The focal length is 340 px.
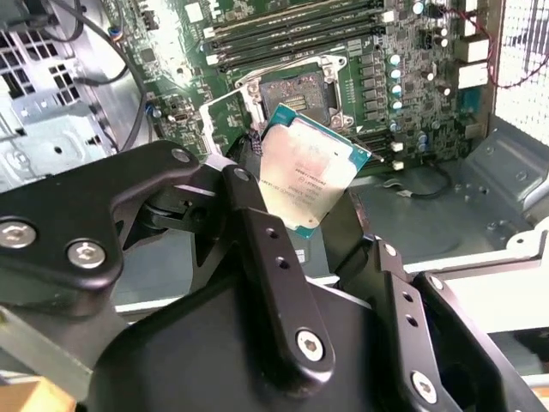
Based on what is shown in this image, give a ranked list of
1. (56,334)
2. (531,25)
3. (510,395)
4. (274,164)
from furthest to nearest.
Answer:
(531,25) > (274,164) > (510,395) > (56,334)

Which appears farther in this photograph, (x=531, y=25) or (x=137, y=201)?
(x=531, y=25)

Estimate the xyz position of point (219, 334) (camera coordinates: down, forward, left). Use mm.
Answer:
(26, 66, 11)

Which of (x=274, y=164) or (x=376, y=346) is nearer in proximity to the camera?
(x=376, y=346)

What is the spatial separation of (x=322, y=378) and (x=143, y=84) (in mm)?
312

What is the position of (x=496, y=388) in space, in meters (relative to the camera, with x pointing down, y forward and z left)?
(0.045, 0.083, -0.055)

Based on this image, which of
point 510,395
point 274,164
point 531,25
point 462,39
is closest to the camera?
point 510,395

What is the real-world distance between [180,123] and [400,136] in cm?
21.4

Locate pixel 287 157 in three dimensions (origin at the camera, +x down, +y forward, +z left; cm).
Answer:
(-2.0, 14.8, -0.6)

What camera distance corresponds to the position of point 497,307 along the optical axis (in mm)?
249

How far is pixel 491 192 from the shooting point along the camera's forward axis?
256mm

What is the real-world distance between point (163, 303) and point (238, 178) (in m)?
0.18

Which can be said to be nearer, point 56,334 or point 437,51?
point 56,334

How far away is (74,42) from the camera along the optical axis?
1.034 ft

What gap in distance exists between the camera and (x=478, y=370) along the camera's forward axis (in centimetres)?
8.9

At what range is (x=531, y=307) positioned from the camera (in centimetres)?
24.9

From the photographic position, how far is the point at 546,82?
0.21 meters

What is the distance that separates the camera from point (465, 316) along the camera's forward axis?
0.343ft

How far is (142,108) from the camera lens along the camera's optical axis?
0.30 meters

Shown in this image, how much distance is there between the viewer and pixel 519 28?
232 millimetres

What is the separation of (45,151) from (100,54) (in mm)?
113

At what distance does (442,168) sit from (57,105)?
366 millimetres

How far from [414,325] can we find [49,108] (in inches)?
12.76
